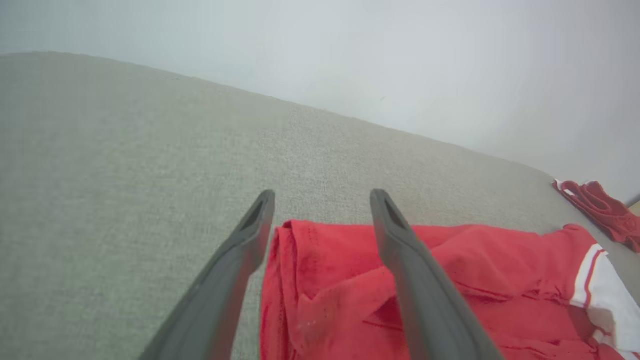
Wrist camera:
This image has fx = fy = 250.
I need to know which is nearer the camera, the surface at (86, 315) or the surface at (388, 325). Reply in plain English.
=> Closer: the surface at (86, 315)
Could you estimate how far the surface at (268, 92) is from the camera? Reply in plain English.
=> It's 525 millimeters away.
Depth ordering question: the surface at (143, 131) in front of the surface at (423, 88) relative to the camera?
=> yep
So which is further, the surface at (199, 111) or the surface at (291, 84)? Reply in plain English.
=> The surface at (291, 84) is the farther one.
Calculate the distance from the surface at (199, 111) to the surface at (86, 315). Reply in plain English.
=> 216 millimeters
